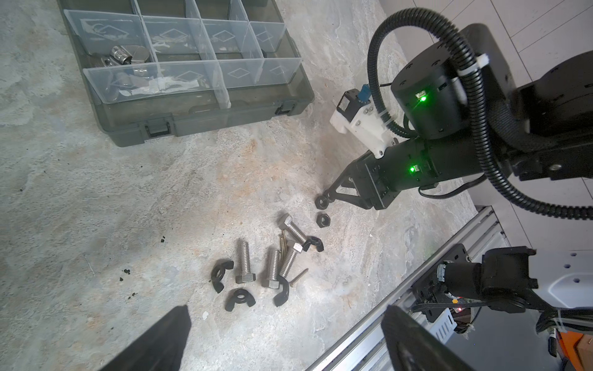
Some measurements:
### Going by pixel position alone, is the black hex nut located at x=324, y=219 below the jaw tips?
No.

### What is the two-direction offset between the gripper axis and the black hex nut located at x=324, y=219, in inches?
Move the gripper 2.8 inches to the right and 4.2 inches down.

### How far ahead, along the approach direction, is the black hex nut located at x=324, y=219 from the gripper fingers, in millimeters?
245 millimeters forward.

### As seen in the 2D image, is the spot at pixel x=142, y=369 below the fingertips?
Yes.

